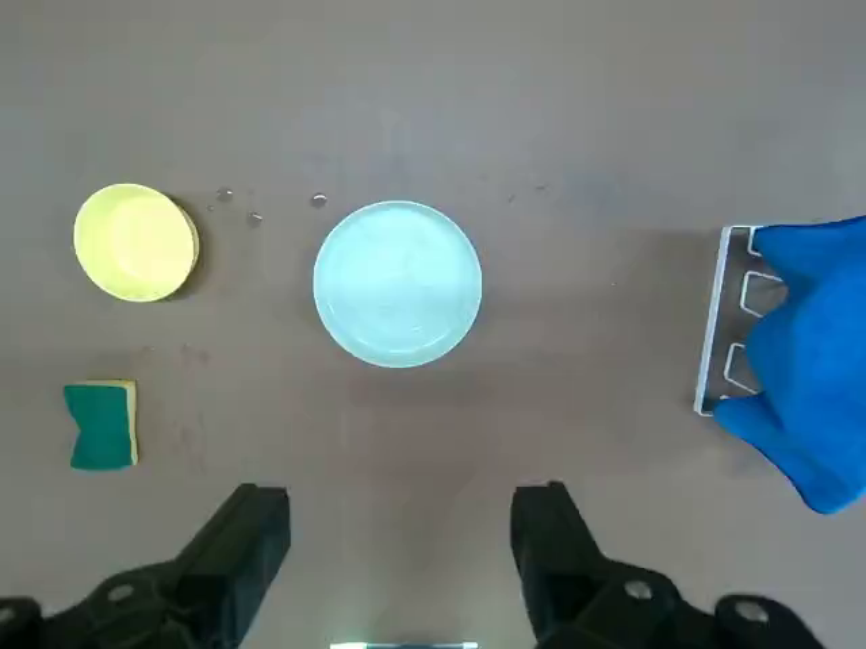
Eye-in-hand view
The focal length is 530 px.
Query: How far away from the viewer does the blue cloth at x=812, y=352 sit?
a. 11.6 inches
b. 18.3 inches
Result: b
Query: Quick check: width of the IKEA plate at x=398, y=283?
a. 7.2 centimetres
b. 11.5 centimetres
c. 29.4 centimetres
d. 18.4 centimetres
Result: d
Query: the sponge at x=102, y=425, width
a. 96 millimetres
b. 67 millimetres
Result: b
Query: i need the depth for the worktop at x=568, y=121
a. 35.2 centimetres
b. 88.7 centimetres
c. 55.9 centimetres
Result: c
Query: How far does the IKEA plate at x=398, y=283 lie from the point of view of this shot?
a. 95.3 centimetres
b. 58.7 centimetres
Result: b
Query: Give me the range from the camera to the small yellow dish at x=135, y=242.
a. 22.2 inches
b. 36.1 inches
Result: a
